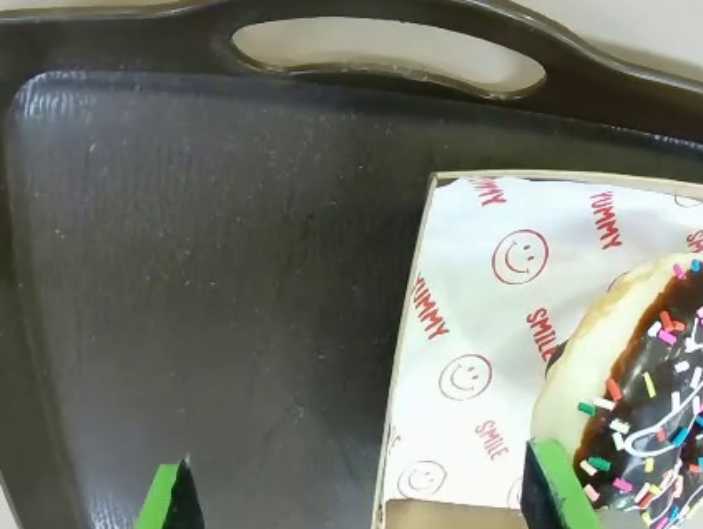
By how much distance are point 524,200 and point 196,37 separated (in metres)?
0.10

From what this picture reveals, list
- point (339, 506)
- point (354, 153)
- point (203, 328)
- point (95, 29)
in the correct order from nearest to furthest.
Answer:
point (95, 29)
point (354, 153)
point (203, 328)
point (339, 506)

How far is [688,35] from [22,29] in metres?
0.21

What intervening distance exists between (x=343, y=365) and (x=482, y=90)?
0.11 m

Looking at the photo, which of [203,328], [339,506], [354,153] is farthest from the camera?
[339,506]

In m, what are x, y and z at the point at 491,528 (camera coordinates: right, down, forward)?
(0.053, 0.100, 0.211)

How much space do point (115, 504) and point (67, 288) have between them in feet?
0.36

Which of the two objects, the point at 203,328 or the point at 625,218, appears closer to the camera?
the point at 625,218

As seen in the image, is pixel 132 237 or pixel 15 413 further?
pixel 15 413

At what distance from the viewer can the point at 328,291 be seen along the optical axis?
7.95 inches

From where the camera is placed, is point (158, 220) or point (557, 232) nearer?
point (557, 232)

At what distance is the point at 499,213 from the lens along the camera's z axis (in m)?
0.16

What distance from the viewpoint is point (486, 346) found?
184 millimetres

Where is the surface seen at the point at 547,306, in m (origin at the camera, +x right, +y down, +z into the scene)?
(0.059, 0.013, 0.176)

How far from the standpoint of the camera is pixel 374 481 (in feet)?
0.77

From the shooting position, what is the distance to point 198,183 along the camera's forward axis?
0.19 metres

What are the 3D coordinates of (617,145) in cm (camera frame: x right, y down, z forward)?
(8.5, -3.9, 17.9)

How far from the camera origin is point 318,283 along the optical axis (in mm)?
201

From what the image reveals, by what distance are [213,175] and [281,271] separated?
3.9 centimetres

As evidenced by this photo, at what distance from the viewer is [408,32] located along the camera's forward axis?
0.17 metres

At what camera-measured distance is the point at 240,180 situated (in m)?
0.19

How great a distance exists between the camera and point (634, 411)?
15.5cm

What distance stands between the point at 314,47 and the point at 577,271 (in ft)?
0.34
